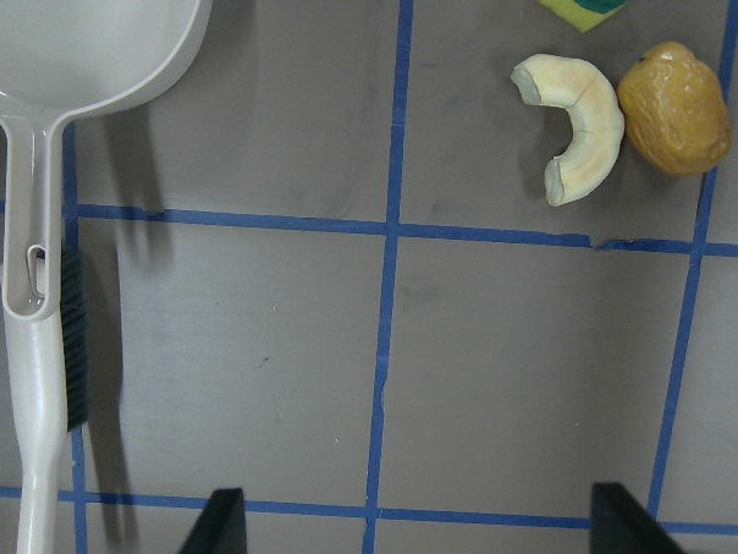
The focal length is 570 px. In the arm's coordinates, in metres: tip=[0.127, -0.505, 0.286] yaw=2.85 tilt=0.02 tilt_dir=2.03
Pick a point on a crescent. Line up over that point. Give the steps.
Crescent: pixel (582, 124)
Spot straight below the gripper: (387, 325)
Error right in the image ~ 0.140 m
Error up in the image ~ 0.144 m
Image right, in the arm's axes = (cos(yaw), sin(yaw)) = (cos(2.85), sin(2.85)) = (-0.958, 0.287)
Image up, in the arm's axes = (-sin(yaw), cos(yaw)) = (-0.287, -0.958)
Move = error right * image right + error up * image up = 0.140 * (-0.958, 0.287) + 0.144 * (-0.287, -0.958) = (-0.175, -0.098) m
New position = tip + move = (0.127, -0.505) + (-0.175, -0.098) = (-0.048, -0.603) m
Distance to move = sqrt((-0.175)**2 + (-0.098)**2) = 0.201 m
Lined up to begin with (within 0.02 m)? 0.201 >= 0.02, so no
